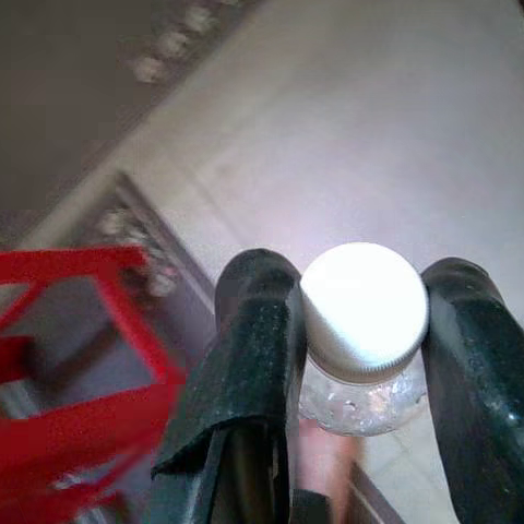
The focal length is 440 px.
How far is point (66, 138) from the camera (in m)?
0.88
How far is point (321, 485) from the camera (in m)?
0.63
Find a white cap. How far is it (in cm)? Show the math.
Location: (365, 297)
Edges: (357, 242), (375, 381)
Size in pixels = sqrt((375 - 357)^2 + (381 - 242)^2) = 140 px
Physical size: about 2.9 cm
Distance from the camera = focal length * physical size / size in pixels = 440 * 2.9 / 140 = 9.1 cm
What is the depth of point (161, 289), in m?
0.80
